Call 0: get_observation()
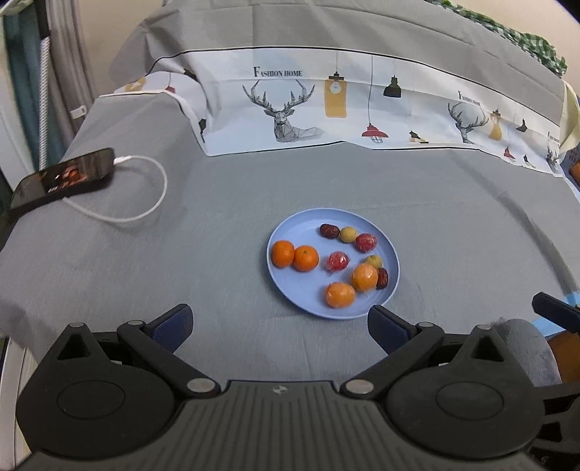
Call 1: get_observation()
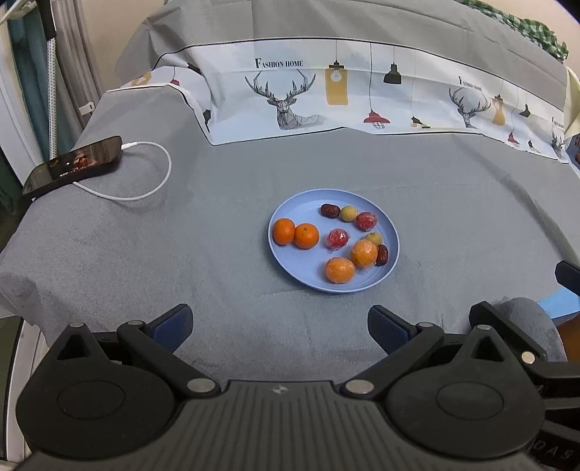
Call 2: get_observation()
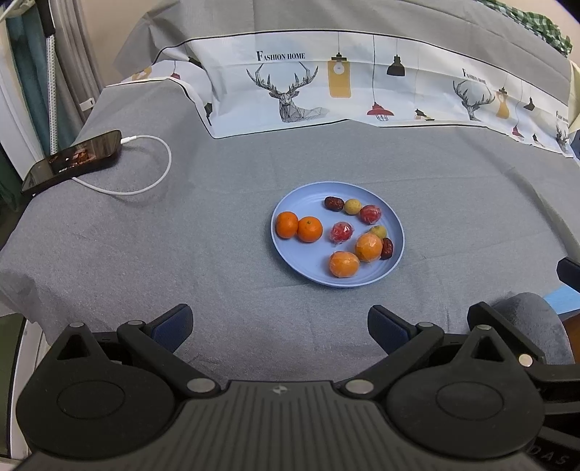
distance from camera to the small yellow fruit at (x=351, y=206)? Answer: The distance between the lens and the small yellow fruit at (x=351, y=206) is 41.2 centimetres.
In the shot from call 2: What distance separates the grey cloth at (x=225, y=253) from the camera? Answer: The grey cloth at (x=225, y=253) appears at a camera distance of 37.0 centimetres.
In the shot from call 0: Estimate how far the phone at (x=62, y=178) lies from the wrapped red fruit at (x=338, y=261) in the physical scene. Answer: Measured point to point, the wrapped red fruit at (x=338, y=261) and the phone at (x=62, y=178) are 38.8 centimetres apart.
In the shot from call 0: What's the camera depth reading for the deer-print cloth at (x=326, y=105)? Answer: The camera sees the deer-print cloth at (x=326, y=105) at a depth of 65.2 centimetres.
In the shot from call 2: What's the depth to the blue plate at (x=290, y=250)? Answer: The depth of the blue plate at (x=290, y=250) is 37.9 centimetres.
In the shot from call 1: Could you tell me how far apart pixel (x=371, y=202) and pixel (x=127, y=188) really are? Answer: The Euclidean distance from pixel (x=371, y=202) to pixel (x=127, y=188) measures 36.4 centimetres.
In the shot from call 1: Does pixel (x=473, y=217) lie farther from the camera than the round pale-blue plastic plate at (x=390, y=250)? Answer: yes
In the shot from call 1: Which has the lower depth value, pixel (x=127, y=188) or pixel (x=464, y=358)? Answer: Of pixel (x=464, y=358) and pixel (x=127, y=188), the one nearer the lens is pixel (x=464, y=358).
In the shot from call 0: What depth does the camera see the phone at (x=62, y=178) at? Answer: As far as I can tell, the phone at (x=62, y=178) is 24.4 centimetres from the camera.
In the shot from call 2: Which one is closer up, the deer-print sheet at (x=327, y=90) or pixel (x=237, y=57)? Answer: Weighing the deer-print sheet at (x=327, y=90) against pixel (x=237, y=57) for camera distance, the nearer is pixel (x=237, y=57).
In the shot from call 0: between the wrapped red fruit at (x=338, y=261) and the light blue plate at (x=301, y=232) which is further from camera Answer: For the wrapped red fruit at (x=338, y=261) versus the light blue plate at (x=301, y=232), the deeper object is the light blue plate.
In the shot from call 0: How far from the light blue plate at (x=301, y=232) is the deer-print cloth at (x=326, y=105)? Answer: The light blue plate at (x=301, y=232) lies at a distance from the deer-print cloth at (x=326, y=105) of about 42.5 centimetres.
